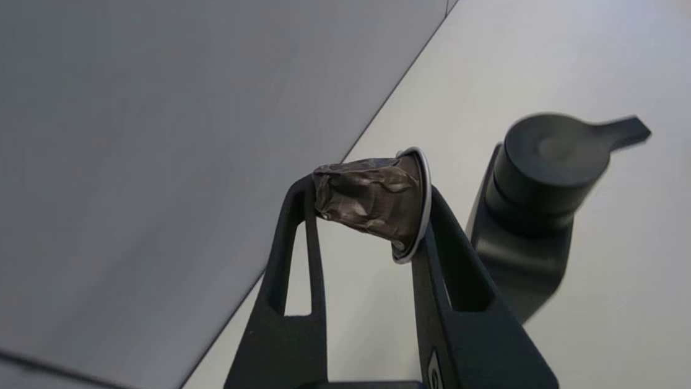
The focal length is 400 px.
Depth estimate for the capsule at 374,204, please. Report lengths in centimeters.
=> Somewhere near 10.4 centimeters.
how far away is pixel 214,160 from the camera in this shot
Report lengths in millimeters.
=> The camera is 191 millimeters from pixel 214,160.
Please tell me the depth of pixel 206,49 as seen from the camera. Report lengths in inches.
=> I'd say 6.4 inches.
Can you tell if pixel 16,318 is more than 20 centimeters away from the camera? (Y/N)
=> N.
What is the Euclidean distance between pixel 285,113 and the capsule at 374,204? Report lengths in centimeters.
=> That's roughly 14.0 centimeters.
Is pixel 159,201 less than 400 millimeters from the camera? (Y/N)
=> Y.
